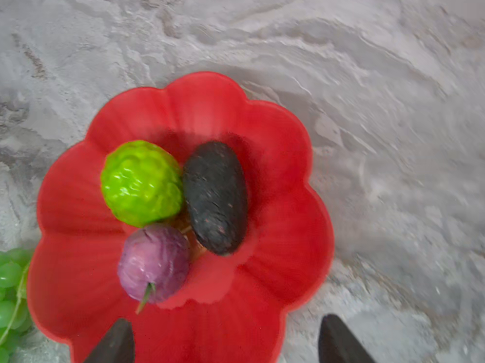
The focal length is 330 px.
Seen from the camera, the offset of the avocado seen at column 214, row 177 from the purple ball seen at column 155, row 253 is 4.3 cm right, 5.2 cm up and 1.6 cm forward.
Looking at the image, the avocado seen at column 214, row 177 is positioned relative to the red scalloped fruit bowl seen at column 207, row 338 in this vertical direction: up.
